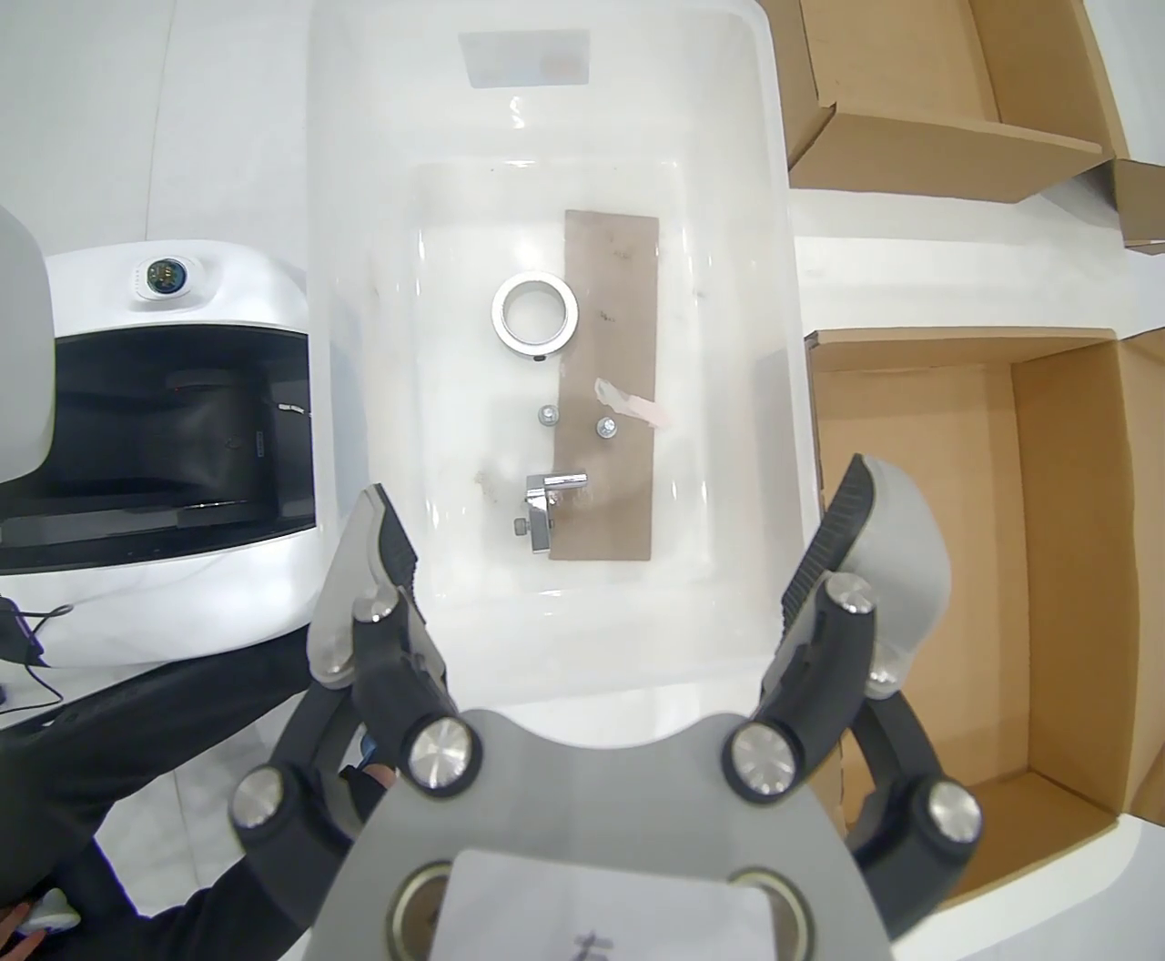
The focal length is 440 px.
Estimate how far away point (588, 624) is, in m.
0.264
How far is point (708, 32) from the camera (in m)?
0.191
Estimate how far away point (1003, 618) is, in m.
0.298
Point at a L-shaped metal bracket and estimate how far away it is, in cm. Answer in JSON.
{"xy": [543, 507], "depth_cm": 26.1}
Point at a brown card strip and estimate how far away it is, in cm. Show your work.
Position in the image: (611, 384)
Endpoints: (600, 560), (615, 214)
Apparent size = √((615 - 600)² + (560 - 214)²) = 346 px
Actual size ≈ 21.7 cm
Depth = focal length × actual size / apparent size = 440 × 21.7 / 346 = 27.6 cm
